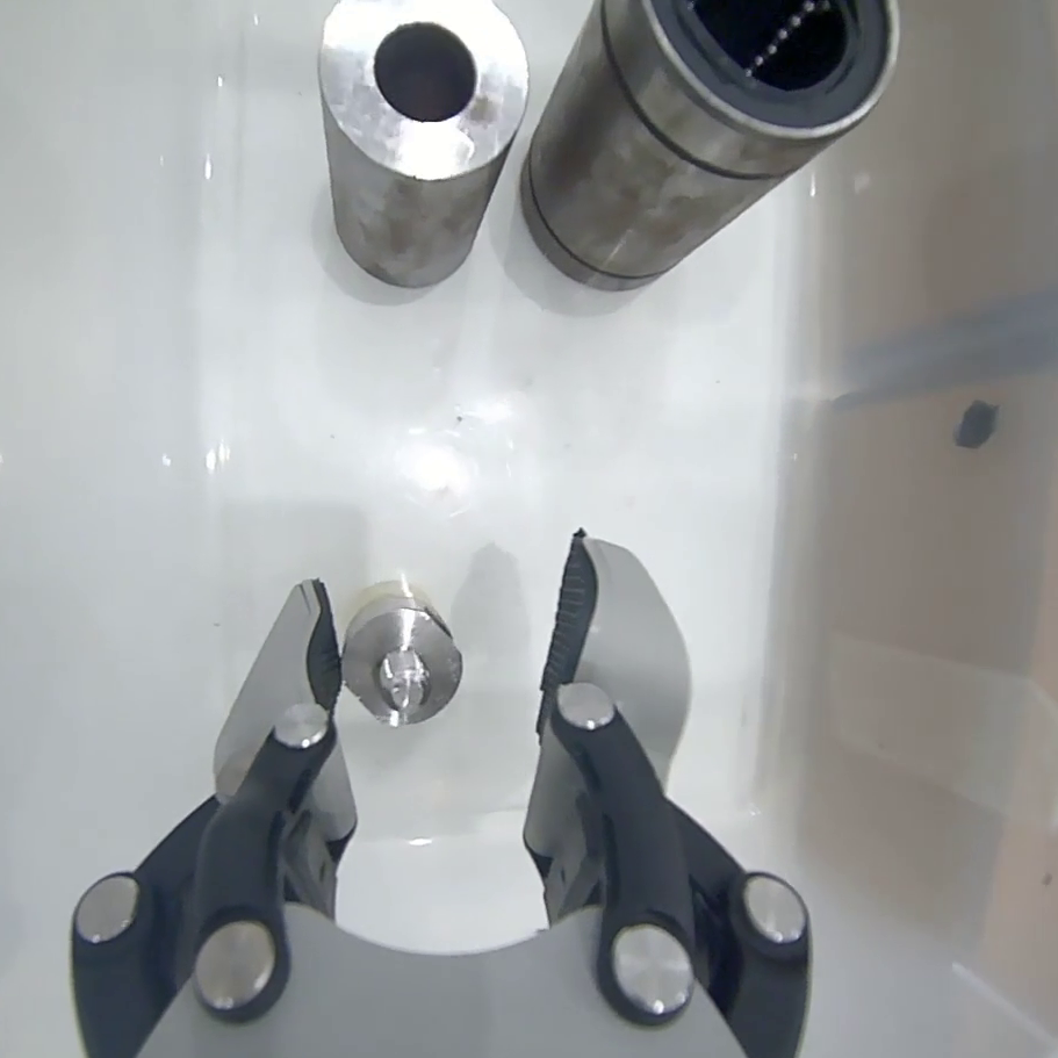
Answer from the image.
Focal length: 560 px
In a left-right mirrored copy of the photo, which side of the dark linear bearing is the bore on, left or right? Format: JSON
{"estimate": "right"}
Turn the picture a quarter turn clockwise: would the bore be below or above the dark linear bearing? Format: JSON
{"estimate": "above"}
